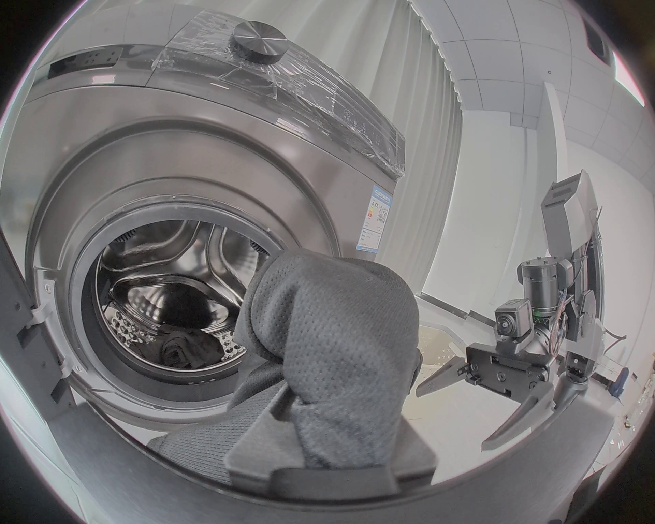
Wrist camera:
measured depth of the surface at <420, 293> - 89.0 in
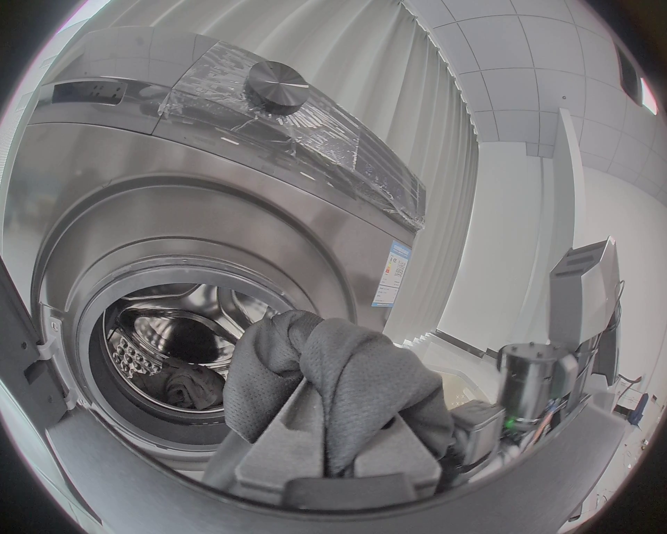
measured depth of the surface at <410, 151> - 34.3 in
